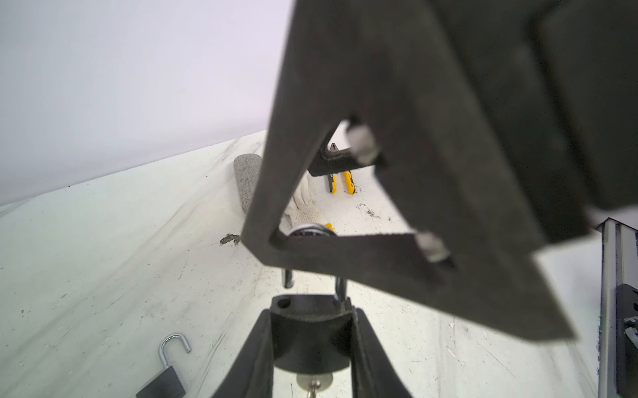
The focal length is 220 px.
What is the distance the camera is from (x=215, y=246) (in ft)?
1.12

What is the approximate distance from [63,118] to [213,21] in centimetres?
30.9

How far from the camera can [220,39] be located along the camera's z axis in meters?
0.47

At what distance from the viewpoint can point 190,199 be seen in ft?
1.33

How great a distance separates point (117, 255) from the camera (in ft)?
1.03

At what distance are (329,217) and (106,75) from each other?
1.469 ft

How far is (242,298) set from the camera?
289 mm

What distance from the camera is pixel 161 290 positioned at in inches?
11.28

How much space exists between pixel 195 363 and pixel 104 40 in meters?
0.47

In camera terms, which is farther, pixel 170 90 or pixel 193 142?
pixel 193 142

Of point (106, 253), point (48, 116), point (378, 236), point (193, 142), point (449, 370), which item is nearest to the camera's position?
point (378, 236)

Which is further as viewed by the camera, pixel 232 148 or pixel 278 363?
pixel 232 148

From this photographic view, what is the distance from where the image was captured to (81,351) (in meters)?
0.23

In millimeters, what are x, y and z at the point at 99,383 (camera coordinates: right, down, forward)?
(-208, 171, 217)

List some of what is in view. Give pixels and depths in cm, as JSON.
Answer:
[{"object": "key", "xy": [314, 383], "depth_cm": 10.2}, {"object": "dark padlock", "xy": [310, 338], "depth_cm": 8.4}]

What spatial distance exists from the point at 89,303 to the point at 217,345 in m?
0.16

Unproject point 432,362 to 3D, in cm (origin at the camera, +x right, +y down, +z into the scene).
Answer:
(13.8, 17.9, 25.8)

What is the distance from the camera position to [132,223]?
0.36 m
